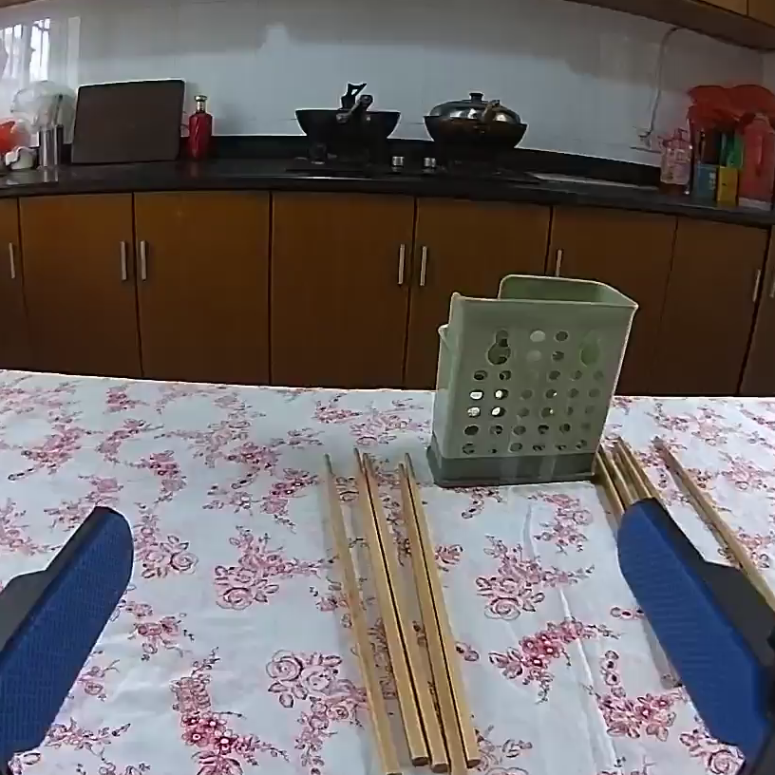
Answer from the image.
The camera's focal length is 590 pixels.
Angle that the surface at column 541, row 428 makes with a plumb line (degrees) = 1
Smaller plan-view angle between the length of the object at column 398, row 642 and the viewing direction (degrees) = 10
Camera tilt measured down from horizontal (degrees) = 25
